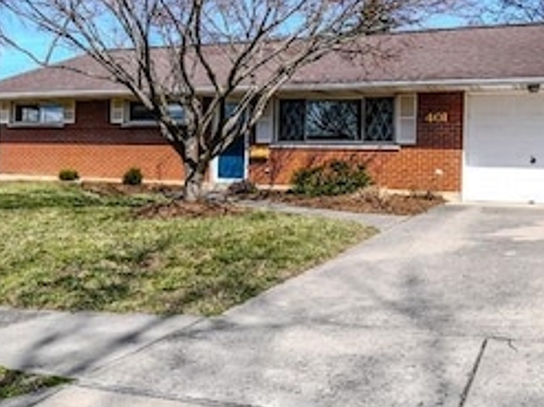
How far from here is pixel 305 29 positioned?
10.4 metres

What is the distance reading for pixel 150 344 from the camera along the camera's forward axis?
489cm

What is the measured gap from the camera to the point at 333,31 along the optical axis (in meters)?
10.4

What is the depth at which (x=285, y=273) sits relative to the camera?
701 centimetres

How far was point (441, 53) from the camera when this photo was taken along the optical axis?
15.5m

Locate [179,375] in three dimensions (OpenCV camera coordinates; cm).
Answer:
(-53, 99, 422)

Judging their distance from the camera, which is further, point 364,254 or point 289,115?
point 289,115

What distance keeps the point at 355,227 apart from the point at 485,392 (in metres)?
6.23

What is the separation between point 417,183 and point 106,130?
8327 mm

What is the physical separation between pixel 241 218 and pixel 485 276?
4387mm

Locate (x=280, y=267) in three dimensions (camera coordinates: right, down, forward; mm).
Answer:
(104, 640, 7246)

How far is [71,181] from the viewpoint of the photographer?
1815 centimetres

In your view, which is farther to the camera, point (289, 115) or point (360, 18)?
point (289, 115)

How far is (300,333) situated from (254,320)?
1.72ft

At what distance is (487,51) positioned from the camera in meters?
15.0

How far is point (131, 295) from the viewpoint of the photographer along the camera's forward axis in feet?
20.8

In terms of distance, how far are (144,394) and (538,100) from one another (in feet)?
37.6

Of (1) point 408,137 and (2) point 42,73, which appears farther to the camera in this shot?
(2) point 42,73

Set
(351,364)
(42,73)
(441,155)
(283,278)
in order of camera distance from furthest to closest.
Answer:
(42,73)
(441,155)
(283,278)
(351,364)

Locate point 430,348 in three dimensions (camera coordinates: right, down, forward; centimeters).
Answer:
(103, 93, 454)

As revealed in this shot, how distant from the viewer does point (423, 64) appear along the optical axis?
1481 centimetres

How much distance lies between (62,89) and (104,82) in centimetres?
138

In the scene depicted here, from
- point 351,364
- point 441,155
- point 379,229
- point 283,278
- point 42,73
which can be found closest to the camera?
point 351,364
